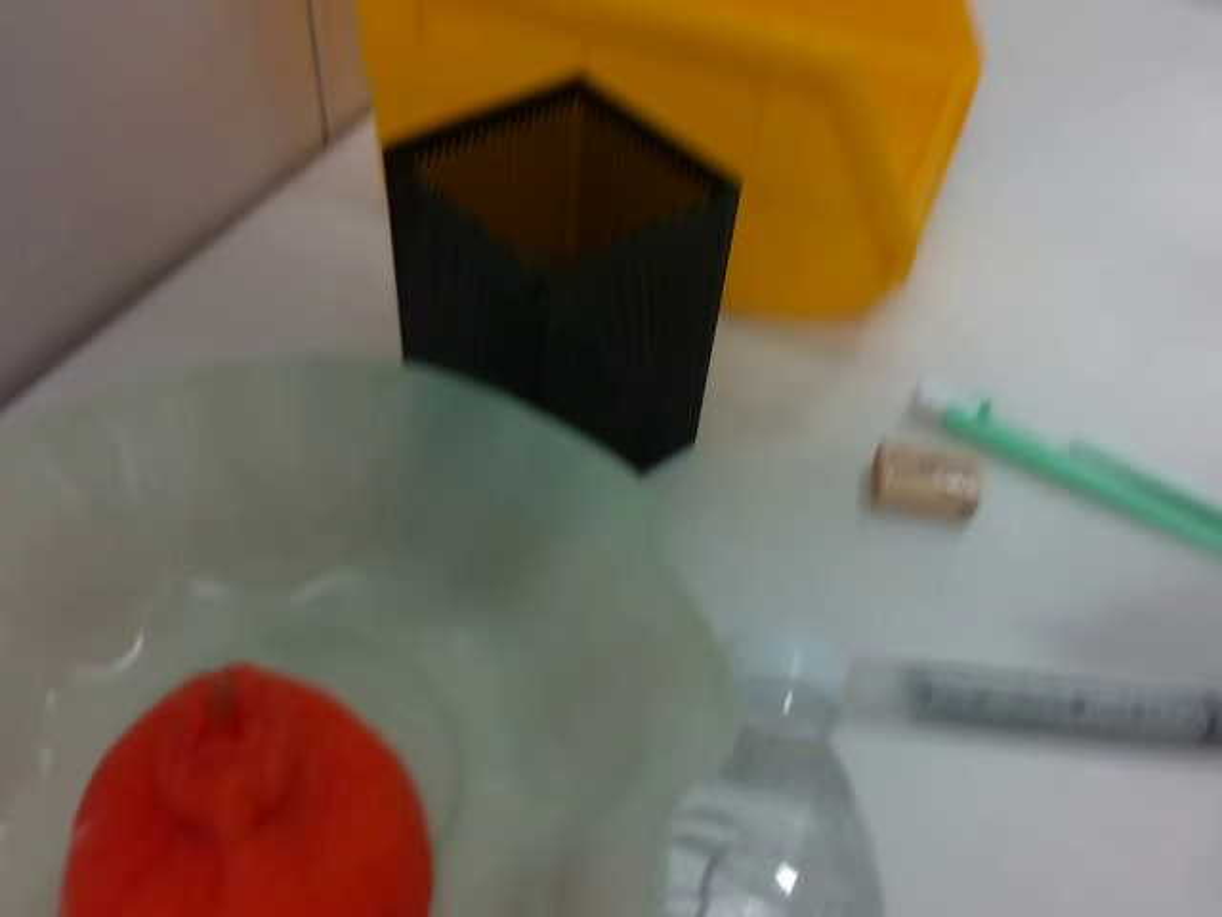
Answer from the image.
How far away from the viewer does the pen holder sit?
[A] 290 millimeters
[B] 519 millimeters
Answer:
[A]
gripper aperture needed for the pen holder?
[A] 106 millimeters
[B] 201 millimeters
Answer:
[A]
